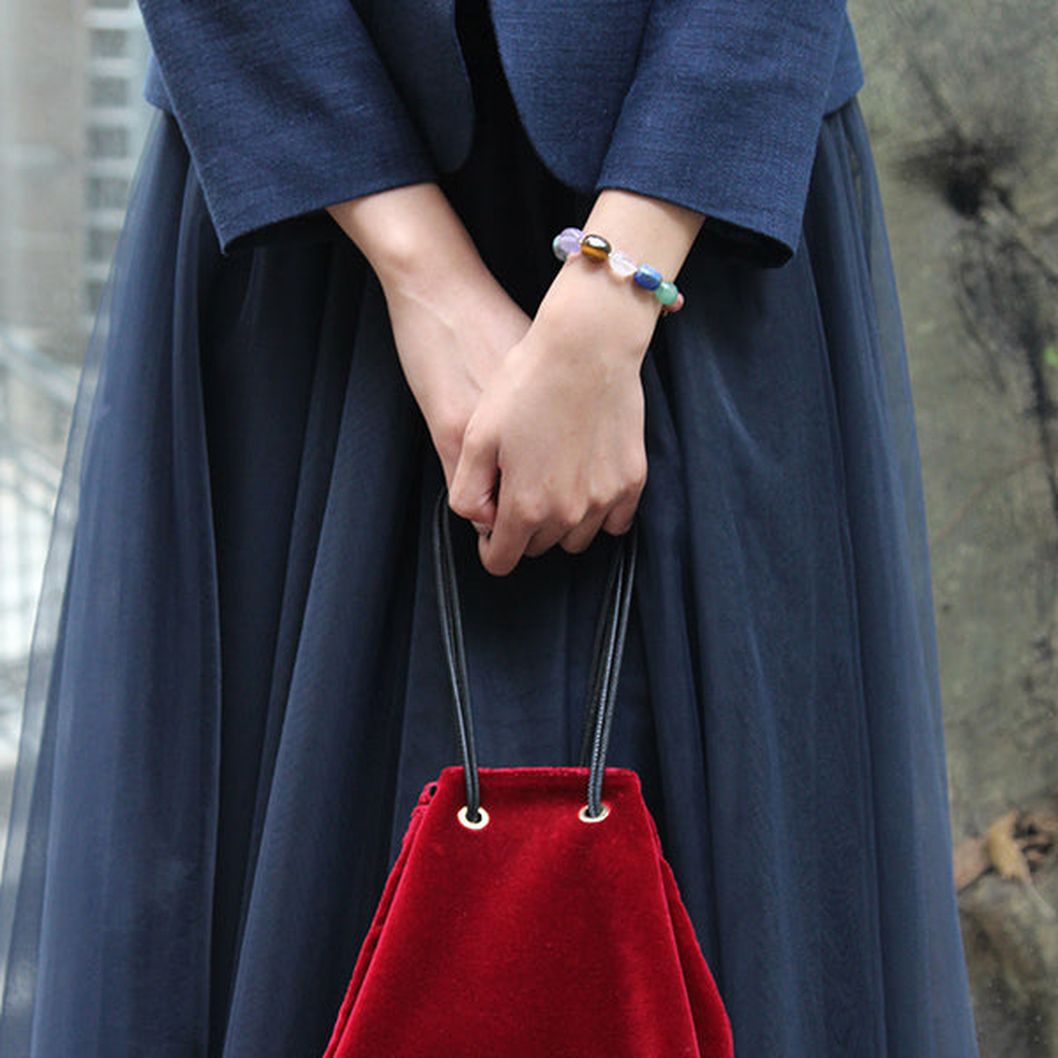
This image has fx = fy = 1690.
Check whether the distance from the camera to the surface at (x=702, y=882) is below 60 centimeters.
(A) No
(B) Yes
A
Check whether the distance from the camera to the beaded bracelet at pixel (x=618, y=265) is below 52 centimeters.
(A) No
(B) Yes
A
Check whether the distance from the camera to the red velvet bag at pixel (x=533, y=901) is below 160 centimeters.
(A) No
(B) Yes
B
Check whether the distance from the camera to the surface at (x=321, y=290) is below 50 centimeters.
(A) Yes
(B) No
B
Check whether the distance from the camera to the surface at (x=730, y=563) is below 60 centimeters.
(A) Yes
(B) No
B
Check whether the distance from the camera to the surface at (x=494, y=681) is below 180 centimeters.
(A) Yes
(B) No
A
